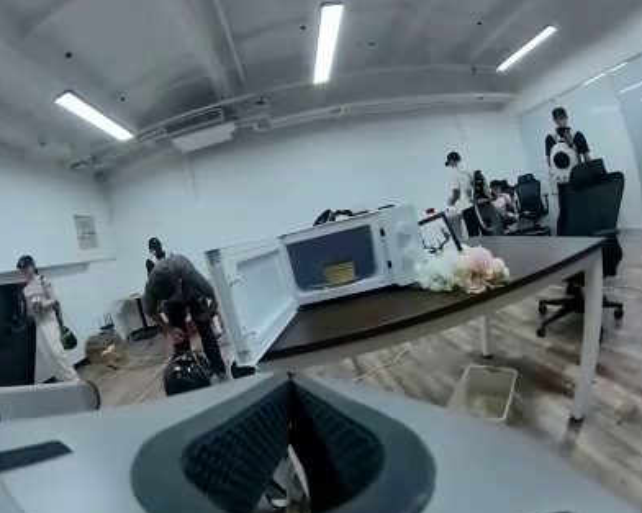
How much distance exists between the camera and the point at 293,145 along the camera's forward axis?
12.902ft

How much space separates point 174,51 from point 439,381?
13.572 ft

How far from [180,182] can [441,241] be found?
433.2 cm

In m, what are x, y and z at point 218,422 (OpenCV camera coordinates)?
(-0.032, 0.053, 0.067)

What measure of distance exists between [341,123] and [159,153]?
3311mm

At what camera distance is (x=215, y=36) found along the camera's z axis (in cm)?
218.8

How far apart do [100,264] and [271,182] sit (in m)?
3.373

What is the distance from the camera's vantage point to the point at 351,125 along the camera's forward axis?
3.957 meters

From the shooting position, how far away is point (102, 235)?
3.489 meters

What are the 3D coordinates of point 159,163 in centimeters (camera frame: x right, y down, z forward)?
(-289.7, -170.7, 378.1)

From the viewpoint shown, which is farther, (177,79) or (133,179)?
(133,179)

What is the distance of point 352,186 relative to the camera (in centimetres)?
403.5

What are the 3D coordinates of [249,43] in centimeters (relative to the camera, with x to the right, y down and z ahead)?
(-87.9, -280.2, 255.6)

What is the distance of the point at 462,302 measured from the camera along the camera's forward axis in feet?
1.855

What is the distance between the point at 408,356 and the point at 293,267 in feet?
4.276

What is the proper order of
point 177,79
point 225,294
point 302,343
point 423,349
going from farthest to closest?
point 177,79
point 423,349
point 302,343
point 225,294

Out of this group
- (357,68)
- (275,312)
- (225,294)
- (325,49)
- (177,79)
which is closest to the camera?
(225,294)

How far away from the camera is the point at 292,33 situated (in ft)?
8.589

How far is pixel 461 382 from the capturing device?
1098 millimetres

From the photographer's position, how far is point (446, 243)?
2.786 feet

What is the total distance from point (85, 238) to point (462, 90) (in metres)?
7.033

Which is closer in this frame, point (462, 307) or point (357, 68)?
point (462, 307)
